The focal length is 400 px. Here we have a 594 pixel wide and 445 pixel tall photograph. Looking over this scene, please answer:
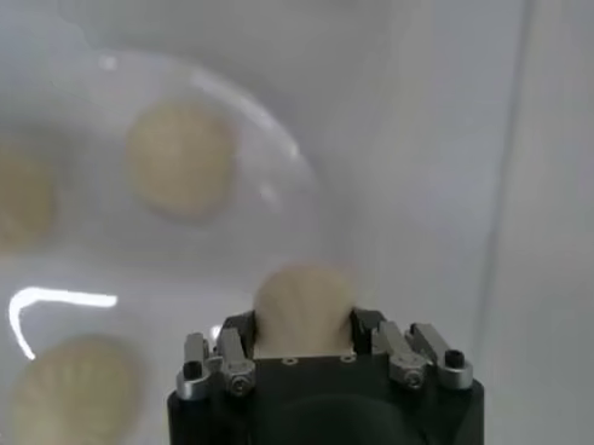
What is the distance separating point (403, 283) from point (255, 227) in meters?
0.151

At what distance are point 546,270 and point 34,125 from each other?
48.9 centimetres

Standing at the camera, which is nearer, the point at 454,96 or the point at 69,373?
the point at 69,373

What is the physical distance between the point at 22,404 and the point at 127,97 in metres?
0.229

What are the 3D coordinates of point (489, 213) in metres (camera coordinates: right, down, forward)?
(0.196, -0.009, 0.412)

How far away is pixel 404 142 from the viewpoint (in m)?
0.386

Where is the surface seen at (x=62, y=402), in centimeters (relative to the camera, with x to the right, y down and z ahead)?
(-15.7, 12.0, 25.6)

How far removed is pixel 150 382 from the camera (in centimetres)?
29.9

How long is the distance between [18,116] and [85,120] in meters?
0.042

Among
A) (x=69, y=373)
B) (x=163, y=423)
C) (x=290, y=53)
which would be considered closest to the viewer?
(x=69, y=373)

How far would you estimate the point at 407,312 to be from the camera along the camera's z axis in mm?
376

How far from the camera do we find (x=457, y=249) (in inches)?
15.66

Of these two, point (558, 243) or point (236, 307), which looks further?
point (558, 243)

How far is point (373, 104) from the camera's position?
1.241 ft

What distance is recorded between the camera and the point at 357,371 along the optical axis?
0.154 meters

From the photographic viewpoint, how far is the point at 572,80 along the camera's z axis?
17.74 inches

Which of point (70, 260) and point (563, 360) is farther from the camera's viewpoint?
point (563, 360)

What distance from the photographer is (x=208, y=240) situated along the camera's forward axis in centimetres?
32.0

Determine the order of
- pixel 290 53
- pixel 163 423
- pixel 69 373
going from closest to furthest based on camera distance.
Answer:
pixel 69 373 < pixel 163 423 < pixel 290 53

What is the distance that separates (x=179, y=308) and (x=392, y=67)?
0.967 ft

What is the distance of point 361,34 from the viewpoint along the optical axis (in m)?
0.379

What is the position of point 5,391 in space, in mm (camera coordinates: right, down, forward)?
(-204, 118, 267)

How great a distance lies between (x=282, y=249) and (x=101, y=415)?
181 mm
